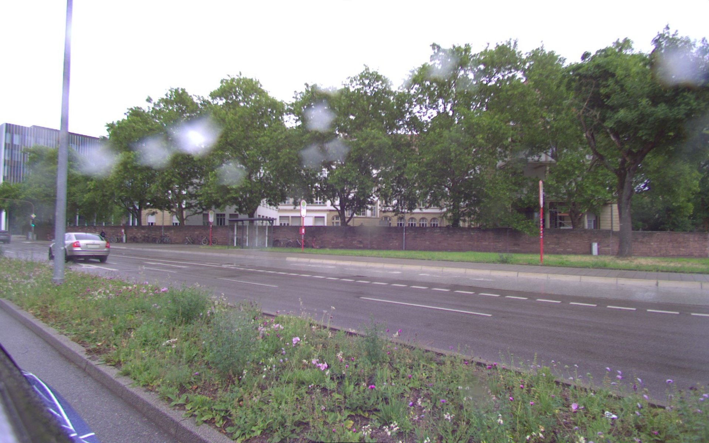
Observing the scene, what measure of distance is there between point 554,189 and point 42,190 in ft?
230

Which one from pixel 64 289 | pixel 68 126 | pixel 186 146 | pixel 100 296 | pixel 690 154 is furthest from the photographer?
pixel 186 146

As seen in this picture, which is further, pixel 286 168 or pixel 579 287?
pixel 286 168

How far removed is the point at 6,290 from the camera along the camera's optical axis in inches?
311

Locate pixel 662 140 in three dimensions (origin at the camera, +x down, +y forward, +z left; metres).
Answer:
(-3.56, 16.88, -14.37)

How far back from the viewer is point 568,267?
1514cm

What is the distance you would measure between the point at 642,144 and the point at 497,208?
559 inches

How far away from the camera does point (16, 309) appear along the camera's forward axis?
6.36 meters

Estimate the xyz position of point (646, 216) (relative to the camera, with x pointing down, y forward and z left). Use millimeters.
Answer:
(-536, 61470, -49688)

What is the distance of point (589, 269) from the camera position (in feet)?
46.6

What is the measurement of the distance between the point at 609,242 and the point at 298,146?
2951cm

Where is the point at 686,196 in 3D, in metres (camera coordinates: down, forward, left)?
(-2.20, 35.07, -32.10)

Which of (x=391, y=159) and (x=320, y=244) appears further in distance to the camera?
(x=320, y=244)

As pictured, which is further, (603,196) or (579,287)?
(603,196)

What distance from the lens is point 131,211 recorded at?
48909mm

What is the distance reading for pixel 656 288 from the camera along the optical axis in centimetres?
1097

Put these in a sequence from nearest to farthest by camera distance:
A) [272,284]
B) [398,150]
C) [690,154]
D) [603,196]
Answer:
[272,284] → [690,154] → [603,196] → [398,150]

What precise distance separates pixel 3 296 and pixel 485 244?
111 feet

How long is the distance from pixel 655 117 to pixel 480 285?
10870 millimetres

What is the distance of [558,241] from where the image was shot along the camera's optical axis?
34.0 meters

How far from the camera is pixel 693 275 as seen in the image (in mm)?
12191

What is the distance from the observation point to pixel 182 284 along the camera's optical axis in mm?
10158

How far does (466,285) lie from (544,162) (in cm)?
3871
